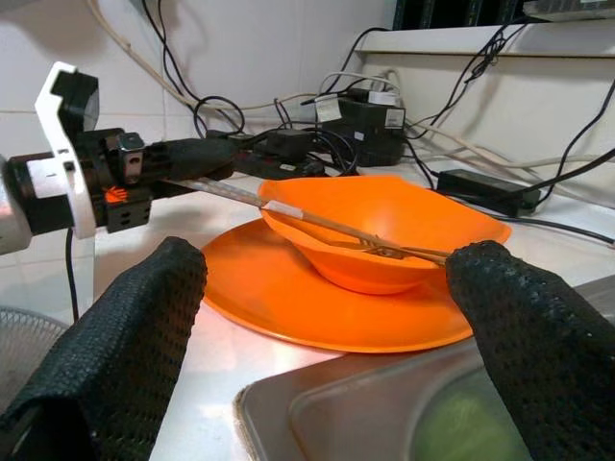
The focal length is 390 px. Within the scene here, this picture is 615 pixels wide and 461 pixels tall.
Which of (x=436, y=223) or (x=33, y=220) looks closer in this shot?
(x=33, y=220)

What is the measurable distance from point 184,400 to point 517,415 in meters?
0.17

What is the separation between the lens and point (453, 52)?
0.63 metres

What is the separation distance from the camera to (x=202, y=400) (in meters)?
0.20

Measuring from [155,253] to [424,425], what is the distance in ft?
0.62

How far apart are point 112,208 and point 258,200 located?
0.330 ft

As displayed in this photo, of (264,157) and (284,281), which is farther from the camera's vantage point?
(264,157)

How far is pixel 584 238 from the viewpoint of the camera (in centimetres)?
46.3

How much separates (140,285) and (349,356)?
18.7cm

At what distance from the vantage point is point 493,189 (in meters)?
0.53

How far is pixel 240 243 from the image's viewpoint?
34.9 cm

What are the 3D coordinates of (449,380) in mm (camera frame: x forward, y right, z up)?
(237, 88, -95)

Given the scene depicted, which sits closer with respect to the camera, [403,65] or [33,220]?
[33,220]

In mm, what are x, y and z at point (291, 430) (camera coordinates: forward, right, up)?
(186, -8, -99)

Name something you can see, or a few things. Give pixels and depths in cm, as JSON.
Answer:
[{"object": "utensil", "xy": [317, 222], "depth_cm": 31.1}, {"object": "bowl", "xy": [384, 230], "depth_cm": 37.9}]

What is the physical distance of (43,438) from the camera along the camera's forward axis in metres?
0.05

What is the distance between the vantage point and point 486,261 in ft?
0.28

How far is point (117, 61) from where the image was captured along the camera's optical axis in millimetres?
670
